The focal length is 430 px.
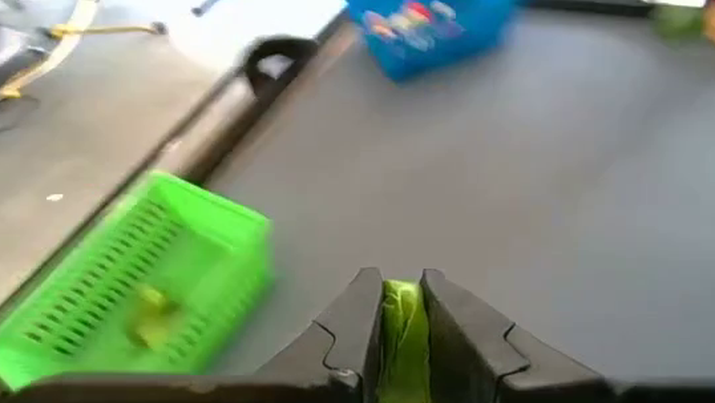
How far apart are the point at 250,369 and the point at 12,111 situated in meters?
2.897

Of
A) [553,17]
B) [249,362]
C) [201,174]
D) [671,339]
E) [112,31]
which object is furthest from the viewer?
[112,31]

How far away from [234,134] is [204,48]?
7.352 ft

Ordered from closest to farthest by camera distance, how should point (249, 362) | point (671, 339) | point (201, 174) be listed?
point (671, 339), point (249, 362), point (201, 174)

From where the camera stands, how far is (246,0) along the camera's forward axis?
8.669 feet

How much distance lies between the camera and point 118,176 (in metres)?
1.844

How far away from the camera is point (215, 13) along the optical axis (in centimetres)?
261.5

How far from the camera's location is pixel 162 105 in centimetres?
211.5

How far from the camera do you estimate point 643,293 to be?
251mm

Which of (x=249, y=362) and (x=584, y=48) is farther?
(x=584, y=48)

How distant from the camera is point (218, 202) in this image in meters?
0.289

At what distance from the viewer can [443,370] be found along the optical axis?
0.083m

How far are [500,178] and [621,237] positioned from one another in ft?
0.297

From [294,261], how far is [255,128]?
0.166 metres

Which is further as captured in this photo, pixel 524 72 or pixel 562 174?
pixel 524 72

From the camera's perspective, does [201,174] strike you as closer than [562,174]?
No

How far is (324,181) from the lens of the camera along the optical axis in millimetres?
362

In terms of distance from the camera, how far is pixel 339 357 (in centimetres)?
6.2

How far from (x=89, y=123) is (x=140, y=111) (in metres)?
0.277

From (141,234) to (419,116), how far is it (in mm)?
248

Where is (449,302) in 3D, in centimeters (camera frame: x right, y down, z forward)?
(1.8, 2.0, 8.4)

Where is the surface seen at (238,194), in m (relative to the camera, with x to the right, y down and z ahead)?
(-0.102, -0.005, 0.372)

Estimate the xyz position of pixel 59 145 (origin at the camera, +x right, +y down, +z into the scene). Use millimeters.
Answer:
(-1451, -270, 2104)
